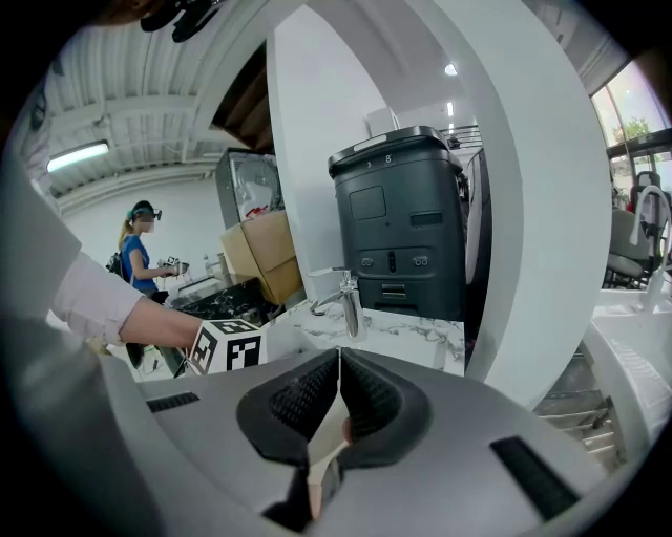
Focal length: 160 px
| the spot at x=321, y=253 depth | 91.9cm |
| range delta the spot at x=231, y=269 minus the dark machine near x=404, y=220 | 51.1cm |
| far object the spot at x=447, y=286 vs the chrome faucet near x=345, y=298 | the spot at x=447, y=286 |
| depth at the spot at x=399, y=387 | 5.9cm |
